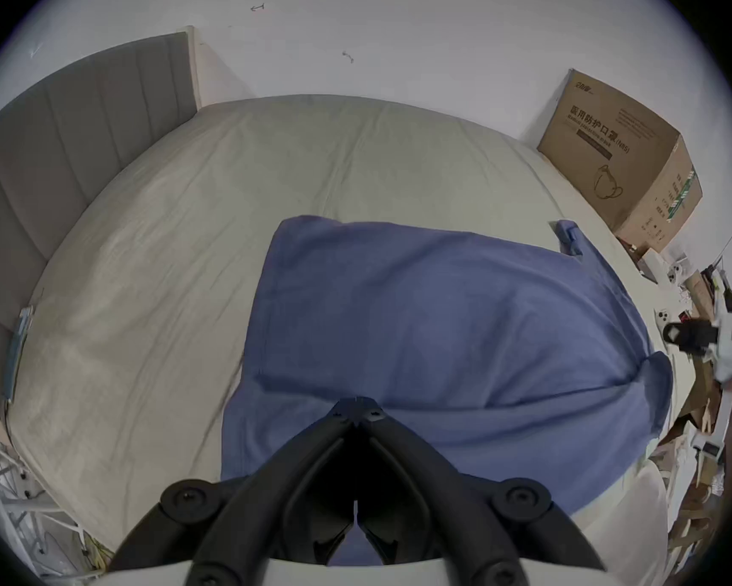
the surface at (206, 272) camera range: 21.2 centimetres.
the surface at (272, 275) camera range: 22.0 centimetres.
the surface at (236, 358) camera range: 17.2 centimetres.
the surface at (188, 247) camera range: 22.6 centimetres.
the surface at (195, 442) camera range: 12.8 centimetres.
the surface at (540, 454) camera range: 15.6 centimetres.
